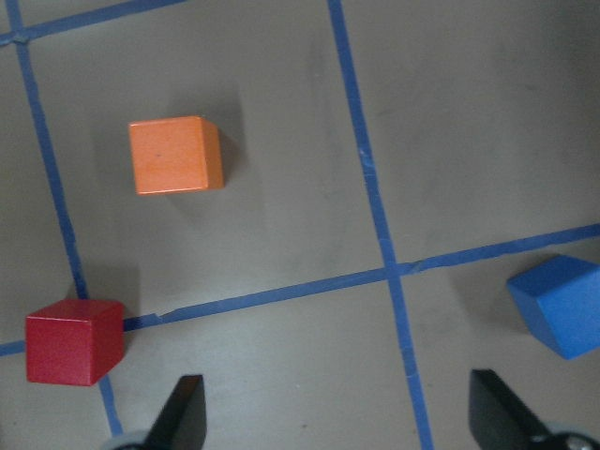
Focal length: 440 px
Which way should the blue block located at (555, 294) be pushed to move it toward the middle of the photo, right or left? Left.
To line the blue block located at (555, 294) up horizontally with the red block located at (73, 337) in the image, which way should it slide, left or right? Left.
